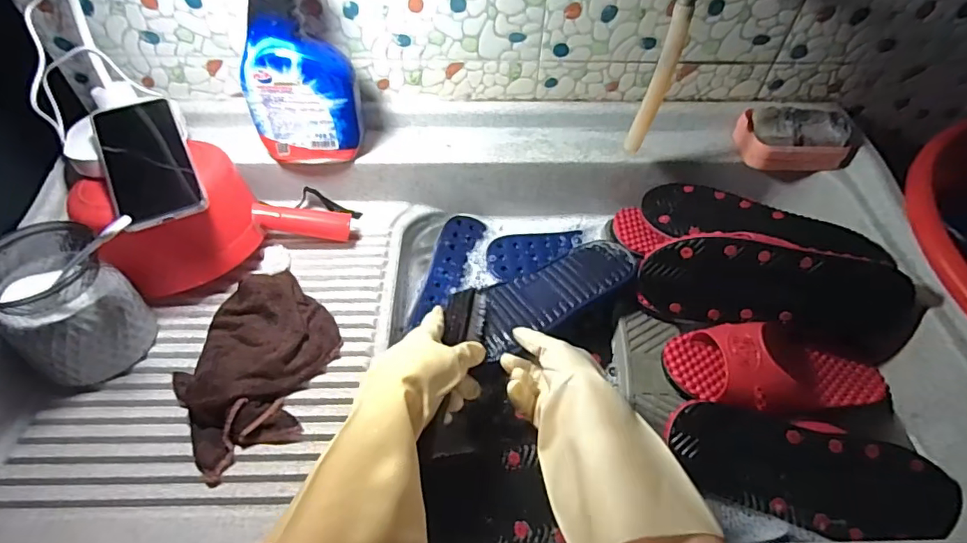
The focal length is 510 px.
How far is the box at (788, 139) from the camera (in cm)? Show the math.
Edge pixels: (732, 139), (857, 139)
True size across the line of sight ~ 15.7 cm
Size in pixels = 857 - 732 = 125 px
Depth = focal length * true size / size in pixels = 510 * 15.7 / 125 = 64.1 cm
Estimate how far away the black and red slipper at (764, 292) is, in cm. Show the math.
Edge pixels: (639, 263), (918, 322)
True size across the line of sight ~ 31.6 cm
Size in pixels = sqrt((918 - 639)**2 + (322 - 263)**2) = 285 px
Depth = focal length * true size / size in pixels = 510 * 31.6 / 285 = 56.5 cm
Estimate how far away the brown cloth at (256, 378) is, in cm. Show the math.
Edge pixels: (323, 305), (203, 478)
True size across the line of sight ~ 20.7 cm
Size in pixels = sqrt((323 - 203)**2 + (478 - 305)**2) = 211 px
Depth = focal length * true size / size in pixels = 510 * 20.7 / 211 = 50.0 cm
